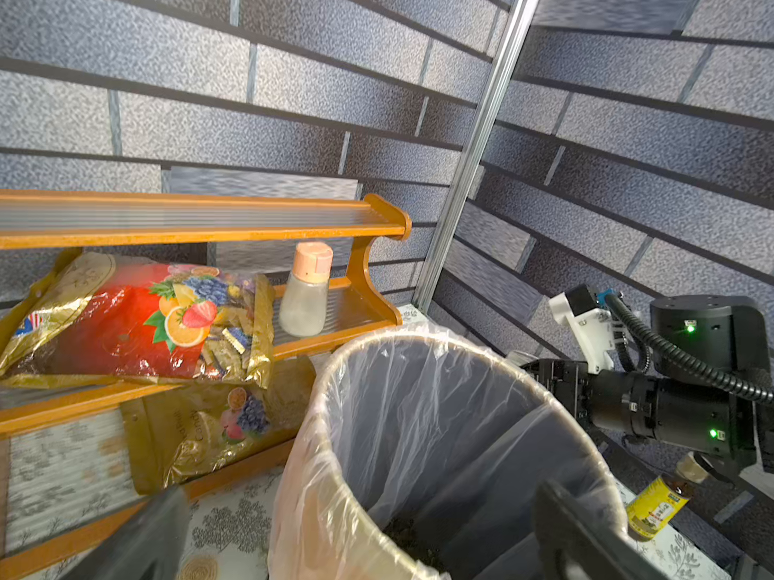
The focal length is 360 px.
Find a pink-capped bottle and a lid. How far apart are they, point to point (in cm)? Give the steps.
Pink-capped bottle: pixel (305, 297), depth ≈ 46.3 cm
Lid: pixel (313, 257), depth ≈ 43.7 cm
Difference across the image ≈ 4.7 cm
Depth difference = 46.3 − 43.7 = 2.6 cm
Distance = √(difference across the image² + depth difference²) = √(4.7² + 2.6²) = 5.4 cm
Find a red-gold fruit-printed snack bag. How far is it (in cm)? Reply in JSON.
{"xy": [118, 317], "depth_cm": 35.0}
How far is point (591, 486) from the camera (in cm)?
26.7
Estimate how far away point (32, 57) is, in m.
0.370
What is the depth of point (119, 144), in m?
0.452
